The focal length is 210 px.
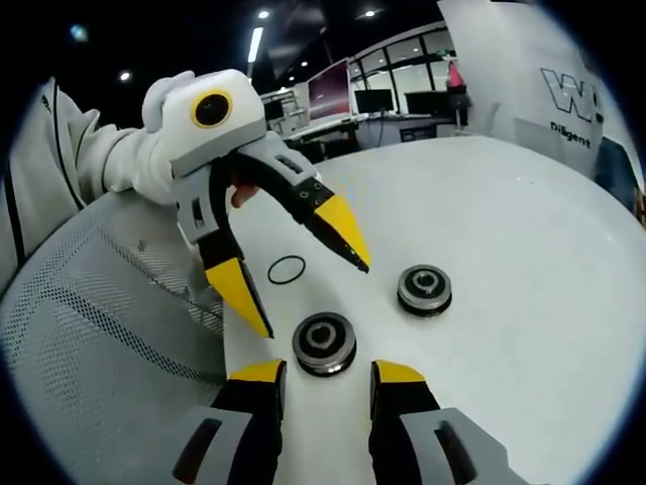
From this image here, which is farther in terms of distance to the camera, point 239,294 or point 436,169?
point 436,169

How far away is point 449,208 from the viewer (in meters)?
0.250

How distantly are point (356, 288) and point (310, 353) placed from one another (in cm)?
7.6

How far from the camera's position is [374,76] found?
3106mm

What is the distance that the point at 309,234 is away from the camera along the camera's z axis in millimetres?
272

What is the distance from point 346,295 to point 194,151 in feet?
0.530

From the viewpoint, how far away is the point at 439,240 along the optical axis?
0.670 feet

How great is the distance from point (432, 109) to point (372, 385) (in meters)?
3.319

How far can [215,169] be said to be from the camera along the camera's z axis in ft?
0.442

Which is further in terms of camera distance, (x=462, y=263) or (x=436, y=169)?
(x=436, y=169)

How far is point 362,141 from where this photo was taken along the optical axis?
83.52 inches

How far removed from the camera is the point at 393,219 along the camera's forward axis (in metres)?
0.255

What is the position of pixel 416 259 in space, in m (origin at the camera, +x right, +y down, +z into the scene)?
(0.087, 0.002, 0.192)

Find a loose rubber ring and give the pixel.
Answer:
[288,269]

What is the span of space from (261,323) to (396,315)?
98 mm

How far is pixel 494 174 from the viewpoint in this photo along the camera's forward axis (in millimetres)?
325

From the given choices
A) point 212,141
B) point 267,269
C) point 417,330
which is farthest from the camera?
point 267,269

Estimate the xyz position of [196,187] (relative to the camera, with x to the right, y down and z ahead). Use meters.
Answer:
(-0.088, -0.047, 0.121)
